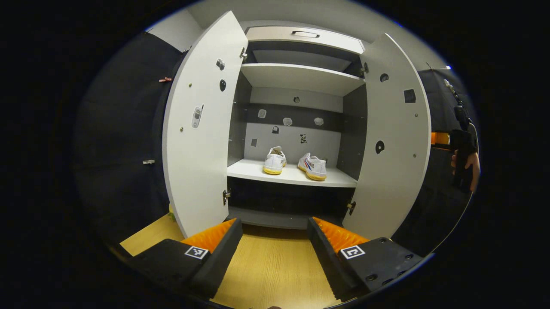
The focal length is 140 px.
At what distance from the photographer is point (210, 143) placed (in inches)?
12.42

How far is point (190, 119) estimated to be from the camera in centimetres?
22.1

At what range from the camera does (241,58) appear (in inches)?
14.07

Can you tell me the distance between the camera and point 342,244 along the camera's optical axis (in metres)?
0.076

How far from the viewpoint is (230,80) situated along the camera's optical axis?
1.116 ft

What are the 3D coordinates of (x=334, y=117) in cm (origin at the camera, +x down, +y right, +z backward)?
(-22.9, 31.3, -64.1)

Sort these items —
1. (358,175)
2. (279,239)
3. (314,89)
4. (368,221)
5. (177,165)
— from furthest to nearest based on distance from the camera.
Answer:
(314,89)
(279,239)
(358,175)
(368,221)
(177,165)

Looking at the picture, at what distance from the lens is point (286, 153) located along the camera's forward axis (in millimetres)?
699

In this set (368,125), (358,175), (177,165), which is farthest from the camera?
(358,175)

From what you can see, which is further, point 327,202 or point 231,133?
point 327,202

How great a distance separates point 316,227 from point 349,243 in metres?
0.045

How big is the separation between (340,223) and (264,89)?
0.798 meters

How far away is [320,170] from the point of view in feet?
1.376

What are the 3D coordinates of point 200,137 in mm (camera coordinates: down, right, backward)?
(-48, -163, -270)

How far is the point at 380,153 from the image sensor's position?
0.959 feet

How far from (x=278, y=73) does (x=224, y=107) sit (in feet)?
1.001

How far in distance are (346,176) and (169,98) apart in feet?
1.991

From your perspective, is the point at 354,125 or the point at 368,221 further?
the point at 354,125

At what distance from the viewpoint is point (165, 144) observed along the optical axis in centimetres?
17.1

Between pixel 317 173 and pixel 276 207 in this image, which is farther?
pixel 276 207

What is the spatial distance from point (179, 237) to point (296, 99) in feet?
3.022

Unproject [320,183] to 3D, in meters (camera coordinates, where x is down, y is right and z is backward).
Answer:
(0.099, 0.149, -0.417)

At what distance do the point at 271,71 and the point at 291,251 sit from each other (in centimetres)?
82.3
